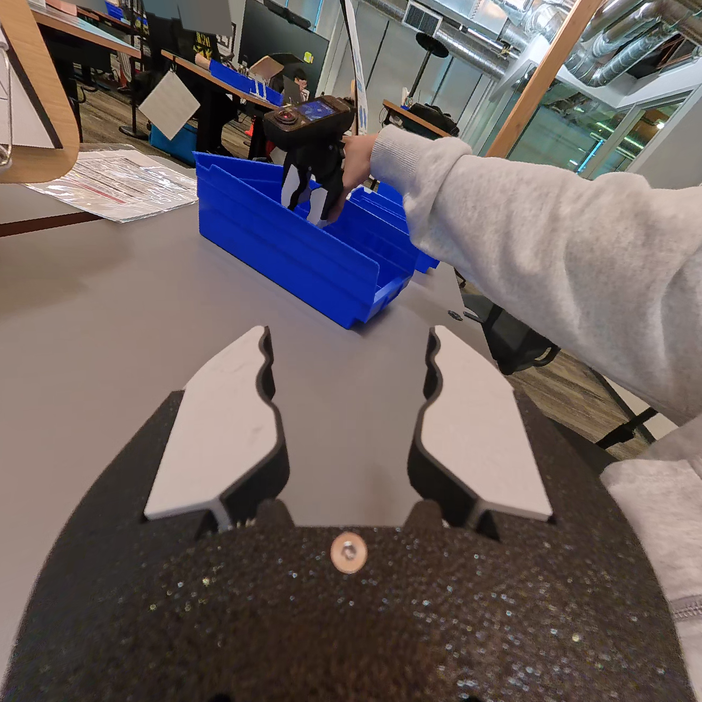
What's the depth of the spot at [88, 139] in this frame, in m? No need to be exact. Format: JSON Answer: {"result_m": 2.37}
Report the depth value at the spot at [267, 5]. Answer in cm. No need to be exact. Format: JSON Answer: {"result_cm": 468}
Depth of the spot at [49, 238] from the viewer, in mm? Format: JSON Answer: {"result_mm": 300}
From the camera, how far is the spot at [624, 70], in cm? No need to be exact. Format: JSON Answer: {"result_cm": 322}
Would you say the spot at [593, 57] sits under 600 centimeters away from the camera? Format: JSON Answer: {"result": true}
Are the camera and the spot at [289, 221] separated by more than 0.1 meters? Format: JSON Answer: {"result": true}
